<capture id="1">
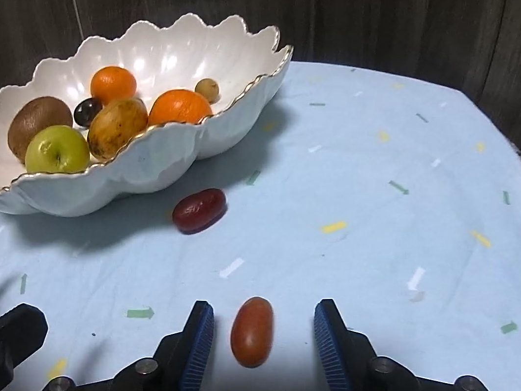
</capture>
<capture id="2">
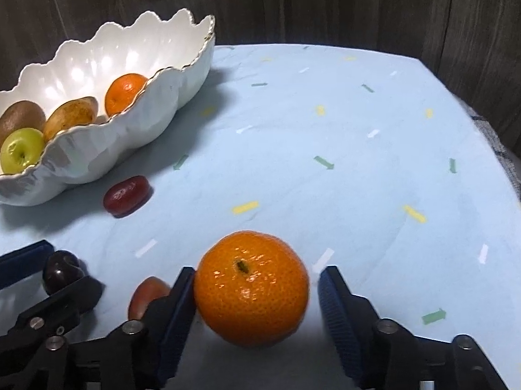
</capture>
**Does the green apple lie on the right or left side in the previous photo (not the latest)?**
left

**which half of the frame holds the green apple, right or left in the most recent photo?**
left

